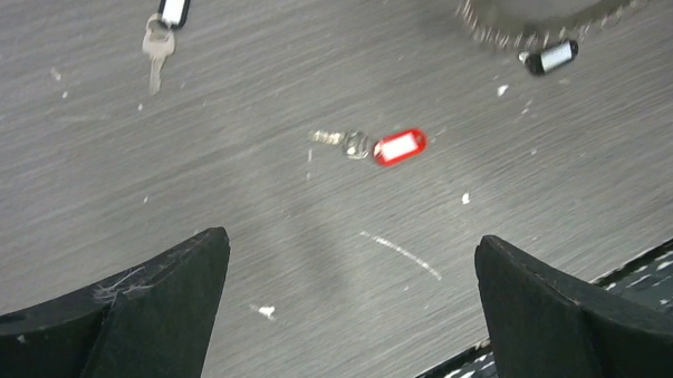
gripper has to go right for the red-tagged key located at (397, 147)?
Yep.

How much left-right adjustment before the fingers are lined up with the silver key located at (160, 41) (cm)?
Left 15.7 centimetres.

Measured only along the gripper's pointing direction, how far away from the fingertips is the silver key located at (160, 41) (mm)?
231 millimetres.

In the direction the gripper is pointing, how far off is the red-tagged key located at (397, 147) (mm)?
180 millimetres.

